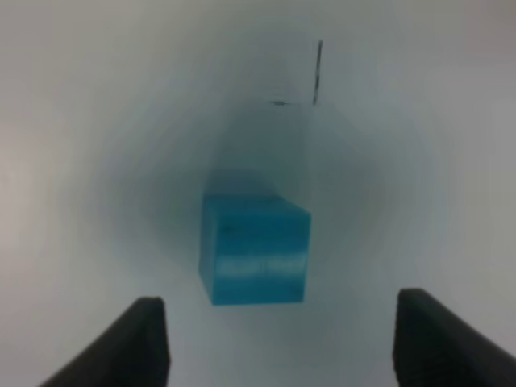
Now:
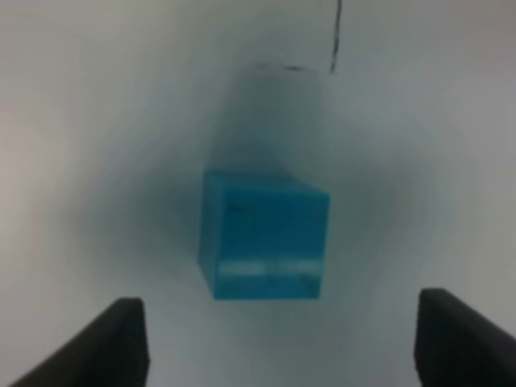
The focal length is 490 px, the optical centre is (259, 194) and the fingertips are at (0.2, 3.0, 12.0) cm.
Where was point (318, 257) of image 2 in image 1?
[302, 266]
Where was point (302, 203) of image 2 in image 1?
[286, 222]
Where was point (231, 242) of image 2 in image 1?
[225, 256]
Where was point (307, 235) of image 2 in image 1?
[291, 248]
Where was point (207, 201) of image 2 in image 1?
[205, 221]
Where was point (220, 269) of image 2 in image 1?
[216, 280]
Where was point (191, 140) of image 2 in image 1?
[191, 170]
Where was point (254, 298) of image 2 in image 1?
[245, 305]
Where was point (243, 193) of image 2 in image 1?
[235, 216]
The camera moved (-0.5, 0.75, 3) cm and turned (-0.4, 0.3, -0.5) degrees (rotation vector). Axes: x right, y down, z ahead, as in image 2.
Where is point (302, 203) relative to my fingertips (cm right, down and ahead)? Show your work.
Same point in image 1: (286, 222)
Lens distortion: small
Corrected for the turn = (286, 222) rotated by (0.4, -0.3, 0.5) degrees = (283, 219)
Shift in x = 283 - 302 = -19 px
Pixels from centre = 283 - 259 = 24 px
Depth = (focal length * move right - pixels from centre * move ahead) / shift = (490 * (-0.5) - 24 * 3) / (-19) = (-245 - 72) / (-19) = -317 / (-19) = 16.7 cm
Right of the camera = (x - centre x) * depth / focal length = (302 - 259) * 16.7 / 490 = 1.5 cm
Down from the camera = (y - centre y) * depth / focal length = (203 - 194) * 16.7 / 490 = 0.3 cm
Offset = (right, down, depth) - fingertips = (1.5, 0.3, 16.7) - (0.2, 3.0, 12.0) = (1.3, -2.7, 4.7) cm
Between the fingers? no
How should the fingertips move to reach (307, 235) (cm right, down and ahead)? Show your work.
Same point in image 1: (291, 248)
Lens distortion: small
Corrected for the turn = (291, 248) rotated by (0.4, -0.3, 0.5) degrees = (288, 245)
Shift in x = 288 - 307 = -19 px
Pixels from centre = 288 - 259 = 29 px
Depth = (focal length * move right - pixels from centre * move ahead) / shift = (490 * (-0.5) - 29 * 3) / (-19) = (-245 - 87) / (-19) = -332 / (-19) = 17.5 cm
Right of the camera = (x - centre x) * depth / focal length = (307 - 259) * 17.5 / 490 = 1.7 cm
Down from the camera = (y - centre y) * depth / focal length = (235 - 194) * 17.5 / 490 = 1.5 cm
Offset = (right, down, depth) - fingertips = (1.7, 1.5, 17.5) - (0.2, 3.0, 12.0) = (1.5, -1.5, 5.5) cm
Between the fingers? no
